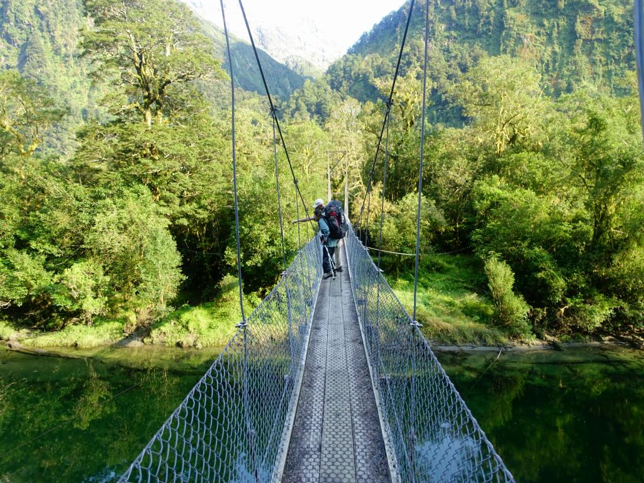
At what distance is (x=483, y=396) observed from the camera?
6.96 meters

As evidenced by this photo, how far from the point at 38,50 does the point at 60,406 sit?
54723 millimetres

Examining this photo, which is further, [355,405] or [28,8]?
[28,8]

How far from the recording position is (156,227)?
9086 millimetres

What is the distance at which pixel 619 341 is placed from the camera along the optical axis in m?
8.78

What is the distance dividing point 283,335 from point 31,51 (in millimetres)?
59598

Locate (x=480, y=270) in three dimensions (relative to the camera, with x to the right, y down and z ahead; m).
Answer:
(5.08, 0.92, 11.45)

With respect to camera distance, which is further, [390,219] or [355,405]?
[390,219]

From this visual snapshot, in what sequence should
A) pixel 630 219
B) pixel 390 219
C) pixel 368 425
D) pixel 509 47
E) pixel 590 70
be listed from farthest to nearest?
1. pixel 509 47
2. pixel 590 70
3. pixel 390 219
4. pixel 630 219
5. pixel 368 425

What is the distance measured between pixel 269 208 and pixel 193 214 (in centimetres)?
233

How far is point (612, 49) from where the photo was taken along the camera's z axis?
26266 millimetres

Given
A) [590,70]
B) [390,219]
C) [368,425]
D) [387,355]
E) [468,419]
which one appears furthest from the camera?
[590,70]

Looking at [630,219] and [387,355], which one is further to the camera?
[630,219]

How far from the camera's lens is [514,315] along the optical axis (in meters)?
8.82

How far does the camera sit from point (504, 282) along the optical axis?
9.00m

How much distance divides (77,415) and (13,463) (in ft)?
3.87

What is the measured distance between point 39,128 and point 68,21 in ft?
186

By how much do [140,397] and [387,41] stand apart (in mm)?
54813

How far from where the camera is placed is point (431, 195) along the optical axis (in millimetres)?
13352

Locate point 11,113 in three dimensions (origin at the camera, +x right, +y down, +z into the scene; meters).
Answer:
(-9.09, -3.74, 10.42)

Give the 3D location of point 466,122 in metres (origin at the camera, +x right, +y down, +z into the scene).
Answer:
(10.80, -8.83, 26.56)

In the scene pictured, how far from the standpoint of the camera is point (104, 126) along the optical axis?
9477 millimetres

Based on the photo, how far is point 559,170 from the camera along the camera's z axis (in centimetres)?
964
